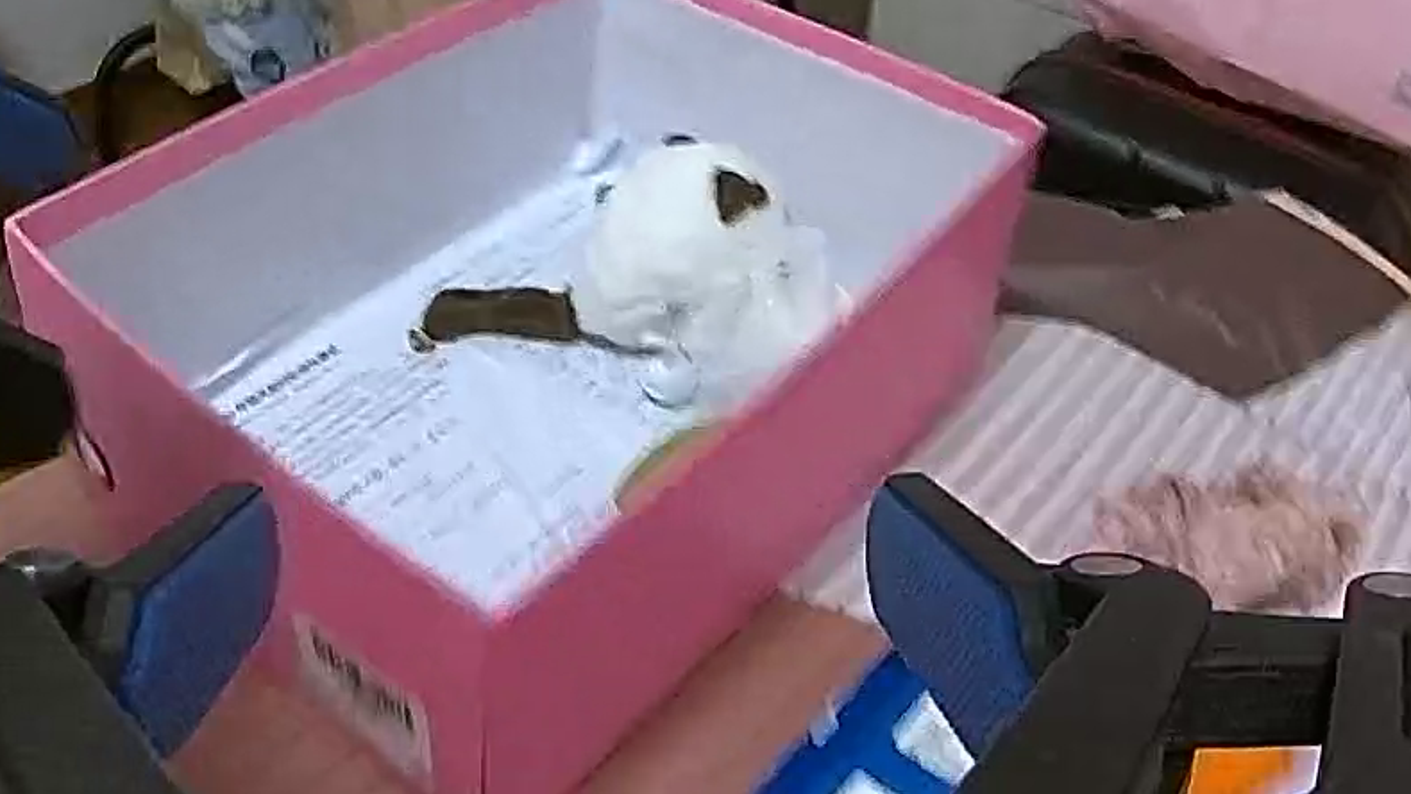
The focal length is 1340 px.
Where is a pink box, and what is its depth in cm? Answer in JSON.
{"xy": [245, 228], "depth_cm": 45.0}
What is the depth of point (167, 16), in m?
1.732
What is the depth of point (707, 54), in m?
0.535
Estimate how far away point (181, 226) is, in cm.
42.6
